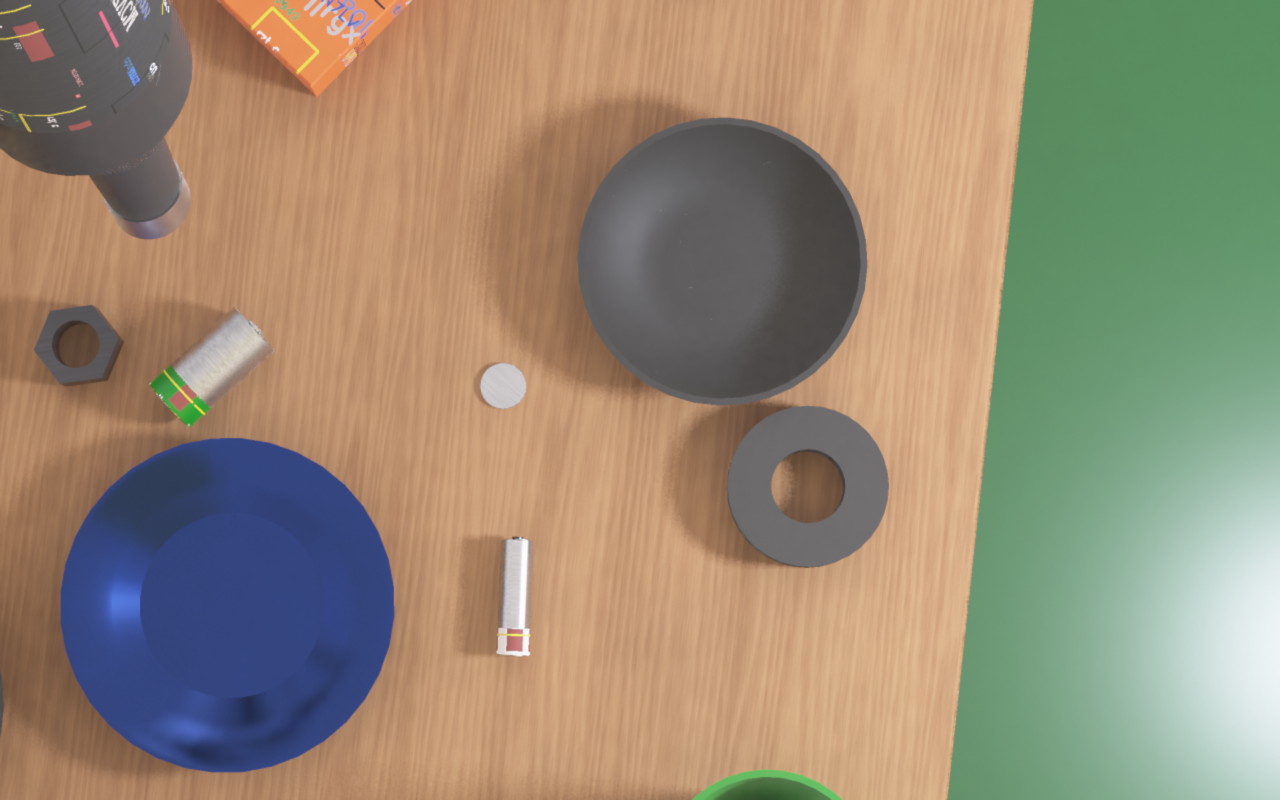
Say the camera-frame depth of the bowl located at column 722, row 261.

Approximately 1.48 m

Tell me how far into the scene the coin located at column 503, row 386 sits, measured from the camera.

Approximately 1.47 m

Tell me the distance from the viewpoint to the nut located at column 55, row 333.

Approximately 1.46 m

